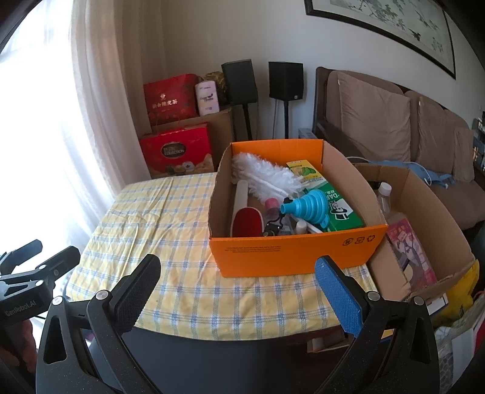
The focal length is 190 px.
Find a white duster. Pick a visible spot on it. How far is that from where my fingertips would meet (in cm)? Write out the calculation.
Where the fingertips would meet: at (239, 253), depth ≈ 12.9 cm
White duster: at (264, 173), depth ≈ 37.5 cm
Forward = object depth - fingertip depth = 37.5 - 12.9 = 24.6 cm
Right of the fingertips ≈ 5.3 cm
Down from the fingertips ≈ -9.4 cm
Straight-line distance = √(forward² + right² + down²) = √(24.6² + 5.3² + (-9.4)²) = 26.9 cm
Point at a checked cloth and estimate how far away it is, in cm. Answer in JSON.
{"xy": [158, 218], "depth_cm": 39.1}
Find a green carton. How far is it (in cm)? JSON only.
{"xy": [339, 206], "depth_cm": 29.3}
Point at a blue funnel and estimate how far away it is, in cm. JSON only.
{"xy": [306, 209], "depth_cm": 28.7}
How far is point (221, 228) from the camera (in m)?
0.29
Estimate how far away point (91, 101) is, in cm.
35.3
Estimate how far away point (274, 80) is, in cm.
83.4
